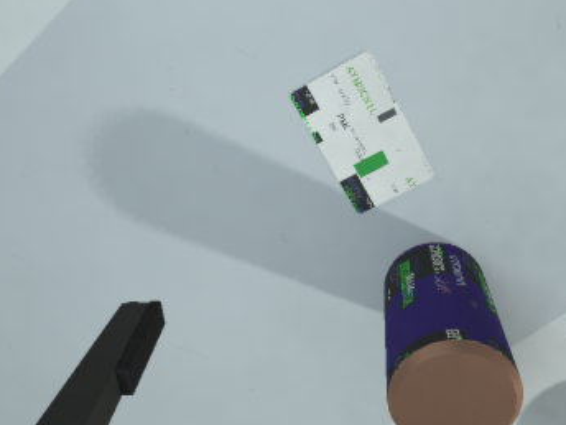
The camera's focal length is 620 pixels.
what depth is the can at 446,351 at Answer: 27.9 cm.
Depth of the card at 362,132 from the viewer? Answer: 36.9 cm.
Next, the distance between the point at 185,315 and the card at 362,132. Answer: 17.7 cm.
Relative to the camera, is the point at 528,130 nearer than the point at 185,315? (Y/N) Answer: Y.
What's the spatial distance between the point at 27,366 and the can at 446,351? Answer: 32.3 cm.
